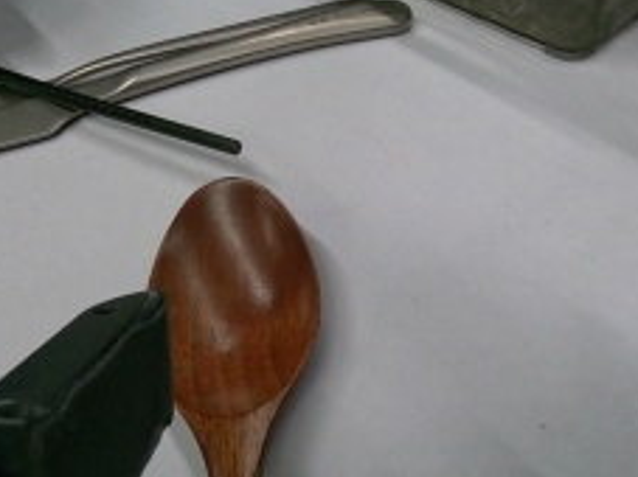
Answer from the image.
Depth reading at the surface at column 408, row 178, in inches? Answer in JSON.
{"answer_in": 7}
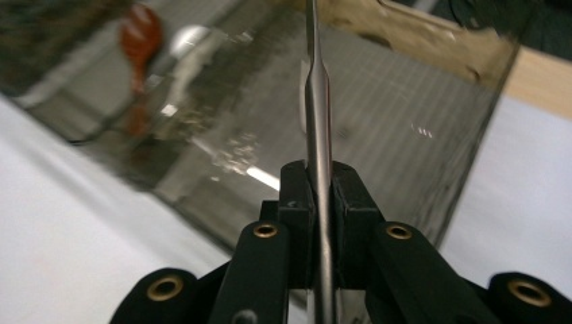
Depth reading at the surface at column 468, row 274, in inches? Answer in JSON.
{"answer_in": 7}
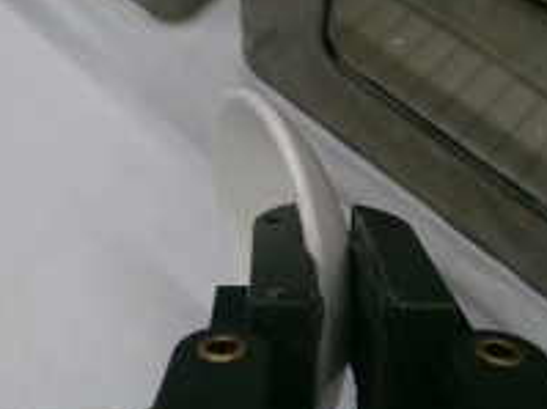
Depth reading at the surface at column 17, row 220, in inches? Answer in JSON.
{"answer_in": 7}
